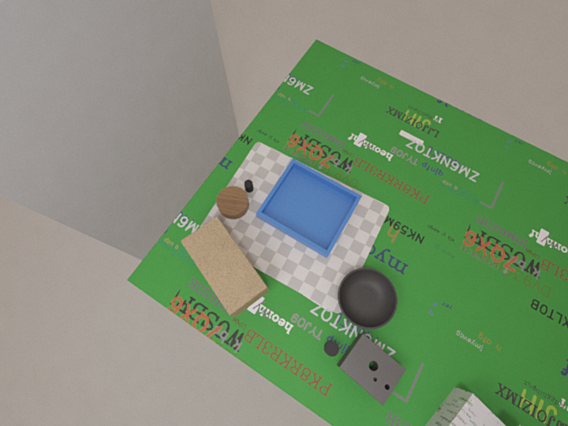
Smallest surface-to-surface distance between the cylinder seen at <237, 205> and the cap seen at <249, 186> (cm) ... 0.6 centimetres
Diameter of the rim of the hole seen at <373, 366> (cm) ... 1.4 centimetres
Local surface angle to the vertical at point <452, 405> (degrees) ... 0°
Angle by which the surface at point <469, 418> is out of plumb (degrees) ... 90°
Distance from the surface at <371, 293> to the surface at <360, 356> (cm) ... 10.2 centimetres
